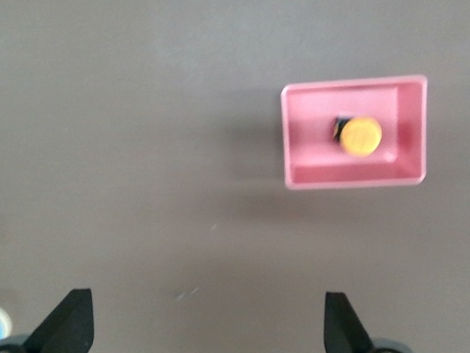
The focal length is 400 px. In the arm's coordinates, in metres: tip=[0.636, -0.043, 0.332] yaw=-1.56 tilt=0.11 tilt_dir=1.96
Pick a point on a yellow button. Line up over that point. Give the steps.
Yellow button: at (362, 131)
Spot straight below the gripper: (255, 163)
Error right in the picture ≈ 0.112 m
Error up in the picture ≈ 0.048 m
Picture right, in the arm's axes = (cos(yaw), sin(yaw)) = (cos(-1.56), sin(-1.56)) = (0.011, -1.000)
Picture up, in the arm's axes = (-sin(yaw), cos(yaw)) = (1.000, 0.011)
Move = error right × picture right + error up × picture up = 0.112 × (0.011, -1.000) + 0.048 × (1.000, 0.011) = (0.049, -0.111) m
New position = tip + move = (0.636, -0.043) + (0.049, -0.111) = (0.685, -0.154) m
Distance to move = √(0.049² + (-0.111)²) = 0.121 m
Lined up before moving (within 0.02 m)? 0.121 ≥ 0.02, so no
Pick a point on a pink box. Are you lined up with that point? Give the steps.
Pink box: at (316, 164)
Spot straight below the gripper: (255, 163)
Error right in the picture ≈ 0.075 m
Error up in the picture ≈ -0.001 m
Picture right, in the arm's axes = (cos(yaw), sin(yaw)) = (cos(-1.56), sin(-1.56)) = (0.011, -1.000)
Picture up, in the arm's axes = (-sin(yaw), cos(yaw)) = (1.000, 0.011)
Move = error right × picture right + error up × picture up = 0.075 × (0.011, -1.000) + (-0.001) × (1.000, 0.011) = (0.000, -0.075) m
New position = tip + move = (0.636, -0.043) + (0.000, -0.075) = (0.636, -0.118) m
Distance to move = √(0.000² + (-0.075)²) = 0.075 m
Lined up (within 0.02 m)? 0.075 ≥ 0.02, so no
